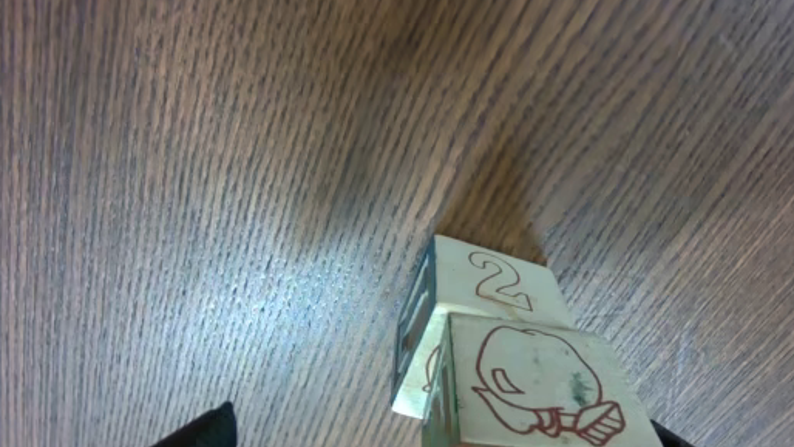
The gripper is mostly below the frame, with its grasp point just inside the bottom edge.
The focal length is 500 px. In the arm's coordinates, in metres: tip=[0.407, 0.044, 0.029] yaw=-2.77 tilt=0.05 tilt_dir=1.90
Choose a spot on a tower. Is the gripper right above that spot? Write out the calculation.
Tower: at (532, 378)
Where the gripper would land: (425, 406)
Error right in the image ≈ 0.017 m
Error up in the image ≈ 0.020 m
Image right, in the arm's axes = (cos(yaw), sin(yaw)) = (cos(-2.77), sin(-2.77)) = (-0.932, -0.363)
Image up, in the arm's axes = (-sin(yaw), cos(yaw)) = (0.363, -0.932)
Move = error right × image right + error up × image up = 0.017 × (-0.932, -0.363) + 0.020 × (0.363, -0.932) = (-0.009, -0.025) m
Goal = tip + move = (0.407, 0.044) + (-0.009, -0.025) = (0.398, 0.019) m
Length of the move = √((-0.009)² + (-0.025)²) = 0.027 m
Lined up (within 0.02 m)? 0.027 ≥ 0.02, so no
